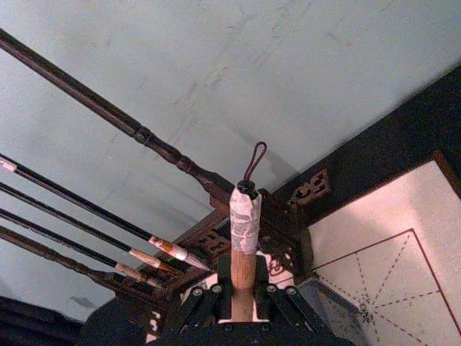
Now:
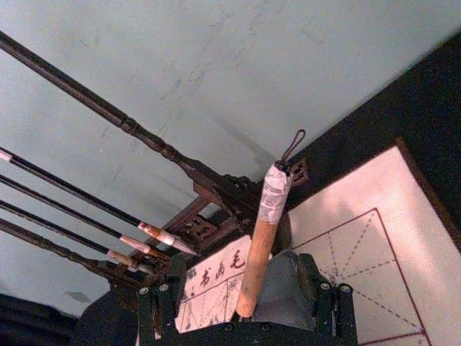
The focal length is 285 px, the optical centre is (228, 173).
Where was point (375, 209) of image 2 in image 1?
[411, 230]
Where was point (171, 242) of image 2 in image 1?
[184, 257]
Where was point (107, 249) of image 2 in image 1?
[115, 262]
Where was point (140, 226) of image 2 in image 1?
[151, 241]
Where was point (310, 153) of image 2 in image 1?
[331, 163]
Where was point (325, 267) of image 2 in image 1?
[355, 292]
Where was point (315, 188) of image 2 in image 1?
[339, 202]
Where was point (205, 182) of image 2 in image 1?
[223, 196]
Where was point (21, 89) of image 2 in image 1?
[27, 92]
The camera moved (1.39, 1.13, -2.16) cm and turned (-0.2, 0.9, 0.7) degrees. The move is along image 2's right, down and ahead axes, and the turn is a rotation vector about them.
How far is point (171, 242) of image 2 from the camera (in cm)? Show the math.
Same point in image 1: (184, 257)
Lens distortion: small
Corrected for the turn = (184, 257) rotated by (0.2, -0.9, -0.7) degrees = (180, 257)
Shift in y = 257 - 242 = 15 px
Pixels from centre = 257 - 173 = 84 px
Depth = (focal length * move down - pixels from centre * move ahead) / shift = (285 * 1.13 - 84 * (-2.16)) / 15 = (322.05 - (-181.44)) / 15 = 503.49 / 15 = 33.6 cm
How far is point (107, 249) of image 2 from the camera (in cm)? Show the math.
Same point in image 1: (115, 262)
Lens distortion: small
Corrected for the turn = (115, 262) rotated by (0.2, -0.9, -0.7) degrees = (111, 263)
Shift in y = 263 - 249 = 14 px
Pixels from centre = 263 - 173 = 90 px
Depth = (focal length * move down - pixels from centre * move ahead) / shift = (285 * 1.13 - 90 * (-2.16)) / 14 = (322.05 - (-194.4)) / 14 = 516.45 / 14 = 36.9 cm
